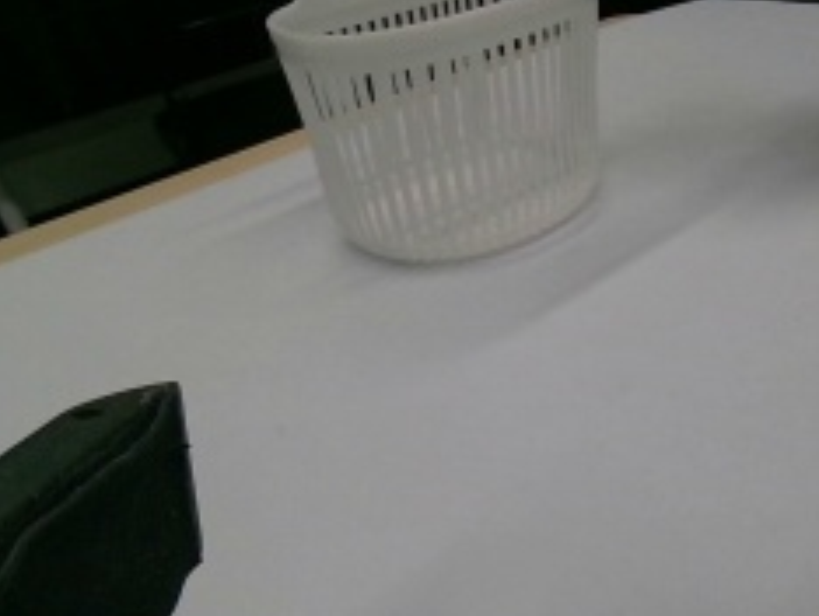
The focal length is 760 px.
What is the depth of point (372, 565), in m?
0.20
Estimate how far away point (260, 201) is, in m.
0.40
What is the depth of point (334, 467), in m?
0.23
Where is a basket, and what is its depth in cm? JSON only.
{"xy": [442, 120], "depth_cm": 29.2}
